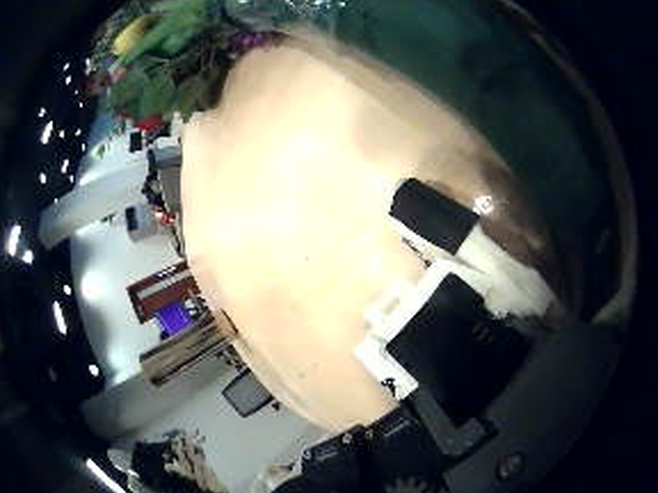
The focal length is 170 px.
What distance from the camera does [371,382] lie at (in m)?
0.128

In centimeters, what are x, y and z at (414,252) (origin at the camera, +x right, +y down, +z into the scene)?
(3.9, 0.3, 7.5)

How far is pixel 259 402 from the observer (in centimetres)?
136.5

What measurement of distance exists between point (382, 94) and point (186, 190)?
0.422 meters

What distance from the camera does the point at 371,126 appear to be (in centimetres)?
6.7

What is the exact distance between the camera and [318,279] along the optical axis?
0.399ft

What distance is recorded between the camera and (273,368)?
323 millimetres

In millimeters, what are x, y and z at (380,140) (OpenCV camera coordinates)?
(23, -46, 67)

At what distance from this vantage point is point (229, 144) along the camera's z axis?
0.454 ft

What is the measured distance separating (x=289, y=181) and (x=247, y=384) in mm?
2219

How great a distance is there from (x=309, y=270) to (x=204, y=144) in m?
0.224

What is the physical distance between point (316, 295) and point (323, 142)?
104 millimetres

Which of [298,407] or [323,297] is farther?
[298,407]

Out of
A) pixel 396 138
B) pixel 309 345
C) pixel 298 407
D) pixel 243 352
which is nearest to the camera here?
pixel 396 138

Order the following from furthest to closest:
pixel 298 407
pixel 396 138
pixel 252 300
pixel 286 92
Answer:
1. pixel 298 407
2. pixel 252 300
3. pixel 286 92
4. pixel 396 138

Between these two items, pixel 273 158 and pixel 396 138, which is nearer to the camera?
pixel 396 138

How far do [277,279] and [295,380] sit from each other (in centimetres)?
22.7

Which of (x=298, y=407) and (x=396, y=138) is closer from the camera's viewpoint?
(x=396, y=138)

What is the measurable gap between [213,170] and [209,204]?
0.064 m

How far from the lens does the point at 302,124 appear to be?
86 millimetres

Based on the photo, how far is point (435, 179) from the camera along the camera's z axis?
0.060 metres

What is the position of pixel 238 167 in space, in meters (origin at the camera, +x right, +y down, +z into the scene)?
(-0.083, -0.073, 0.140)

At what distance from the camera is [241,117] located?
0.116 metres
